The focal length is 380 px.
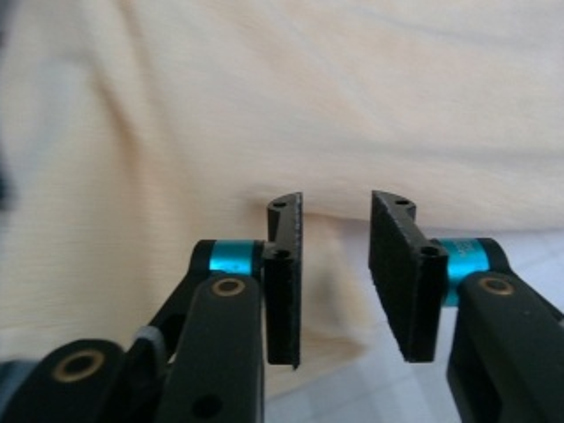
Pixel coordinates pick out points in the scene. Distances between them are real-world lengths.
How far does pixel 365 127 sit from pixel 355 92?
21mm

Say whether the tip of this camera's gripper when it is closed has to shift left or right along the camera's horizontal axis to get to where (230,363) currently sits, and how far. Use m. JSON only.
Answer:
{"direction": "left", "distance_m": 0.021}

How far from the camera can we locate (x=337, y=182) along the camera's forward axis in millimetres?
163

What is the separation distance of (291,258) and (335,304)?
61 millimetres

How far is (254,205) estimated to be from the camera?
162mm

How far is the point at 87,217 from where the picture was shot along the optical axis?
0.15 meters

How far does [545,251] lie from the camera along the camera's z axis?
0.499ft

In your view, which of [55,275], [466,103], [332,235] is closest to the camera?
[55,275]

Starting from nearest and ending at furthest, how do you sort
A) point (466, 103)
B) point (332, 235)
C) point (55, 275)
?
point (55, 275), point (332, 235), point (466, 103)

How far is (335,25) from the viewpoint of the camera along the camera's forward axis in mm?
200

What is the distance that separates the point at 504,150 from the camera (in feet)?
0.56

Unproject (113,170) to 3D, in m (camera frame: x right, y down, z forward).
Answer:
(-0.073, -0.018, 0.169)

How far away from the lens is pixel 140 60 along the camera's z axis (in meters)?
0.19

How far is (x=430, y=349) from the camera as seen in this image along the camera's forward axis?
0.254 feet

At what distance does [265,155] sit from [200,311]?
11.2cm

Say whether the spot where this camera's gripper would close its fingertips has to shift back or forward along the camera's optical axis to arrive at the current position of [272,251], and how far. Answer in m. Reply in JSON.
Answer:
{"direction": "back", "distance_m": 0.032}

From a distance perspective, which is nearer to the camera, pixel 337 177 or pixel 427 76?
pixel 337 177

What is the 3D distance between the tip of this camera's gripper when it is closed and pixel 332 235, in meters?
0.04

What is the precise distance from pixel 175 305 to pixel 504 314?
0.190 ft

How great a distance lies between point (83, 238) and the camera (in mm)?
147

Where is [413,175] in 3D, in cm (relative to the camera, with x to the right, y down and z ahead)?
(5.6, -1.5, 16.0)

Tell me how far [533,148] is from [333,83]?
9.9 centimetres

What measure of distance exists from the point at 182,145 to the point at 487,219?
135 mm

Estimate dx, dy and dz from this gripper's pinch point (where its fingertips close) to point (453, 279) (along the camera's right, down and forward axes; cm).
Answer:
(2.1, 0.7, -3.7)

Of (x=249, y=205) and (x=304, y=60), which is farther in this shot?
(x=304, y=60)

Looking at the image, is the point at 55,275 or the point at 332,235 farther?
the point at 332,235

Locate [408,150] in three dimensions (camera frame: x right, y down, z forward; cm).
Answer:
(5.6, -2.7, 16.7)
